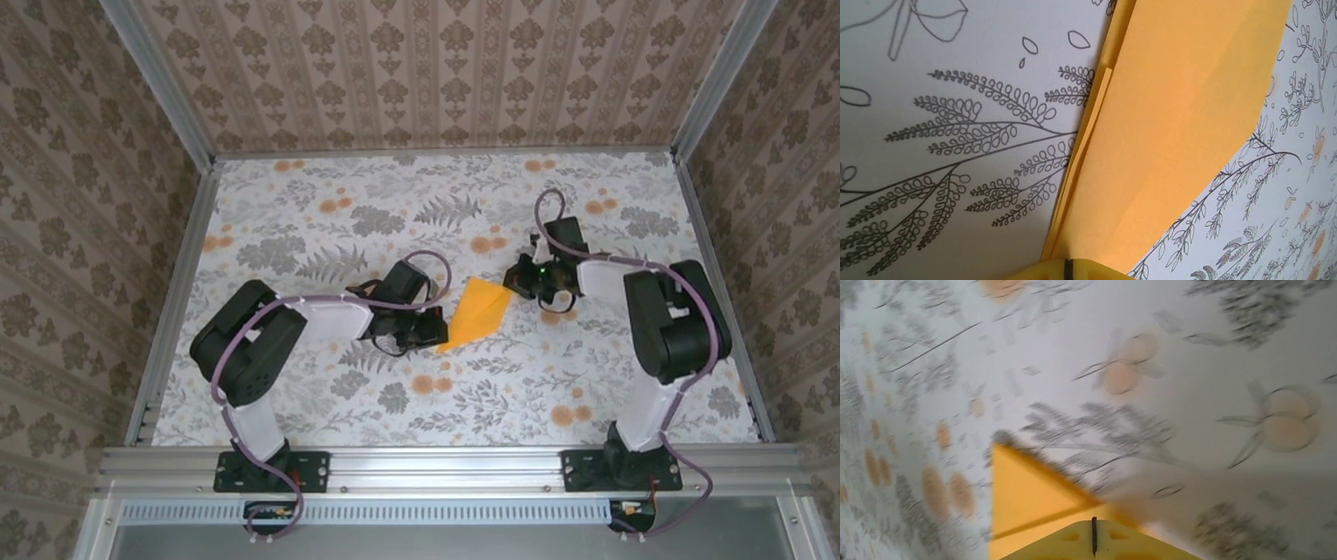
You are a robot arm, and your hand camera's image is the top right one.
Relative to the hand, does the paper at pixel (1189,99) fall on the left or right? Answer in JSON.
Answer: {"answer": "right"}
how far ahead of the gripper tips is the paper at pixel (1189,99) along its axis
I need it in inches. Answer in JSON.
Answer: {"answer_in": 1.4}
